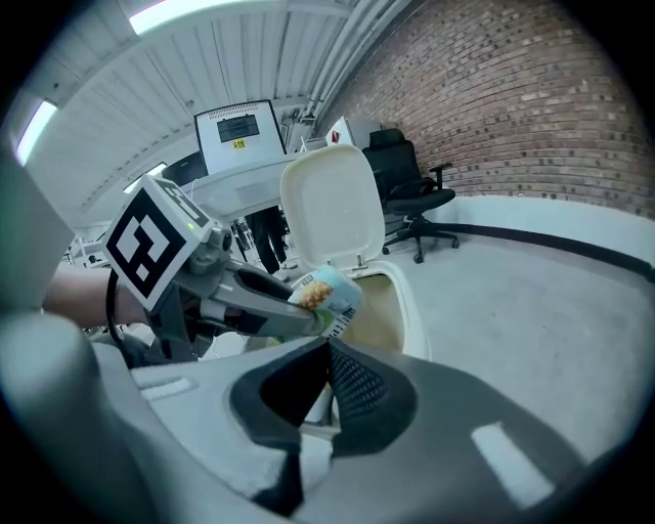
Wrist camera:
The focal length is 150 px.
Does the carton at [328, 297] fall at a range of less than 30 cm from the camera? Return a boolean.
True

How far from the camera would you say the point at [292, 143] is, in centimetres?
338.4 cm.

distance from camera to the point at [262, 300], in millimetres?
126 mm.

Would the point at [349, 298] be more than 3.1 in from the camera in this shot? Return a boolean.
True

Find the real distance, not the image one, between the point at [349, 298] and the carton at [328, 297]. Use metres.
0.024 m.

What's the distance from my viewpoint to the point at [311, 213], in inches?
12.0 in.

